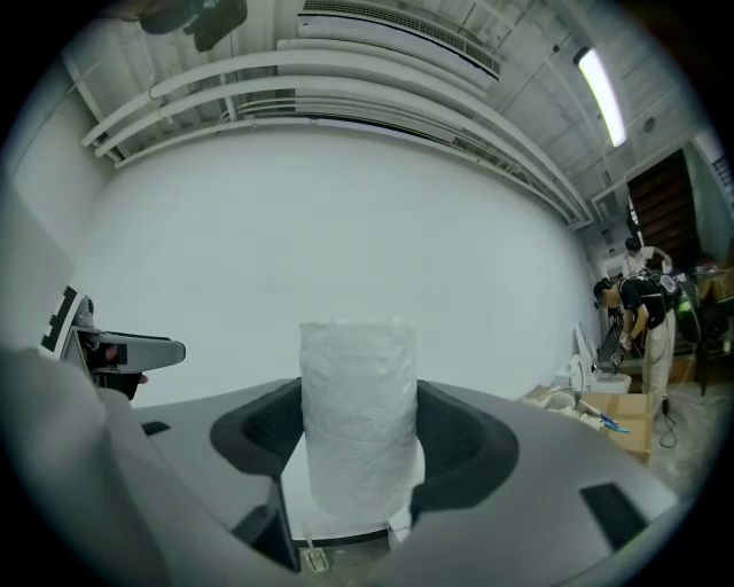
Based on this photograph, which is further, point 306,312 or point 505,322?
point 505,322

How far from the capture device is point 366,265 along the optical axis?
743 mm

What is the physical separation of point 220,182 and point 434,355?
1.39 metres

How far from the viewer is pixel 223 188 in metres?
0.66

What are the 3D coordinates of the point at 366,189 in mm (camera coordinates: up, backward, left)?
(561, -843, 7)

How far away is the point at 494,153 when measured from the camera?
1081 millimetres

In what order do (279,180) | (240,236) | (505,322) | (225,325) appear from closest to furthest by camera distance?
(225,325) < (240,236) < (279,180) < (505,322)

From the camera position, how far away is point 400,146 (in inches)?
40.04

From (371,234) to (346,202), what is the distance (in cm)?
21.3

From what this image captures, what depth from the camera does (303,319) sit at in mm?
633

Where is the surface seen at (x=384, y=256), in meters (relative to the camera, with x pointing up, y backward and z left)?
(0.174, -0.775, -0.077)

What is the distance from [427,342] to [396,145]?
4.322ft

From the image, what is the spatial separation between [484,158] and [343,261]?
5.658ft

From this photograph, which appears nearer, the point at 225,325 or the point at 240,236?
the point at 225,325

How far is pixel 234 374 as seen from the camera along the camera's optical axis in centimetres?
52.2

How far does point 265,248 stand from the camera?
655 millimetres

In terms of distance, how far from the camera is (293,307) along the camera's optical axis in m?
0.63

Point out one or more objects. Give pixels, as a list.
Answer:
- new toilet paper roll (357, 414)
